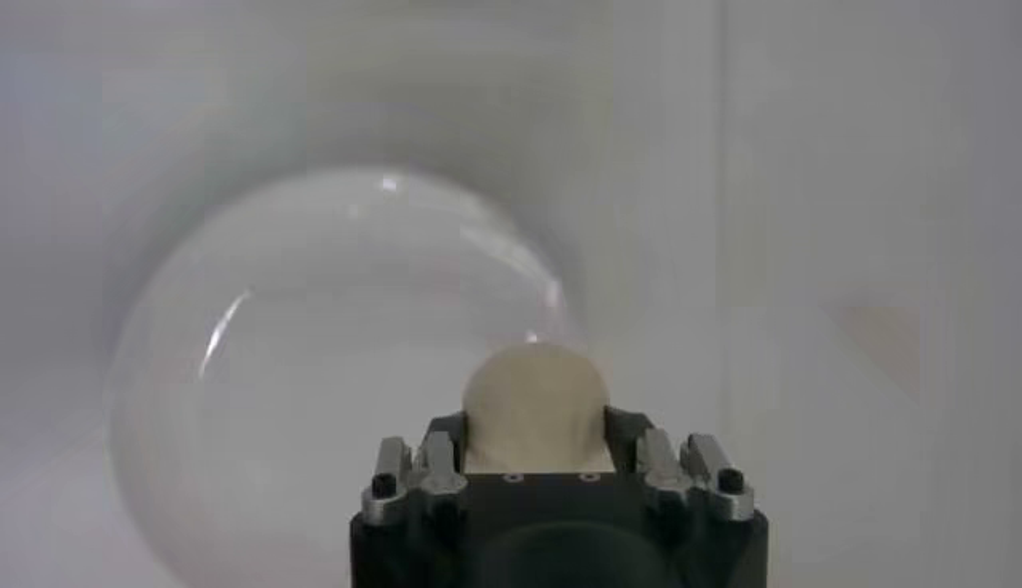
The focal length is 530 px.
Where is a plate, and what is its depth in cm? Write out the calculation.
Pixel: (240, 400)
Edge pixels: (145, 537), (470, 191)
Span in the image = sqrt((470 - 145)^2 + (537 - 191)^2) = 475 px
Real span: about 30.2 cm
Depth = focal length * real span / span in the image = 530 * 30.2 / 475 = 33.7 cm
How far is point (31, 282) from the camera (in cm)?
30.5
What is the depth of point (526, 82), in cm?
40.9
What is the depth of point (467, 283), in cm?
39.3
